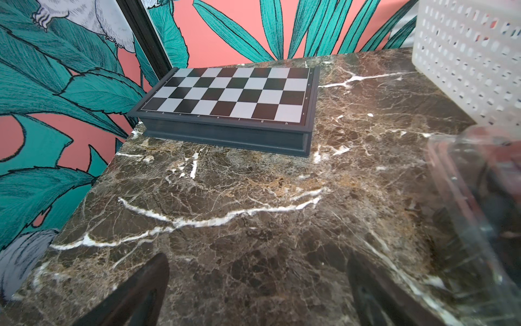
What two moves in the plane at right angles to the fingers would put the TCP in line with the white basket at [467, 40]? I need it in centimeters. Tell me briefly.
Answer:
You'd go 21.6 cm right and 10.5 cm up.
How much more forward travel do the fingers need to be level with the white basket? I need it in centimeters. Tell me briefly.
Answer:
About 15.4 cm, forward only.
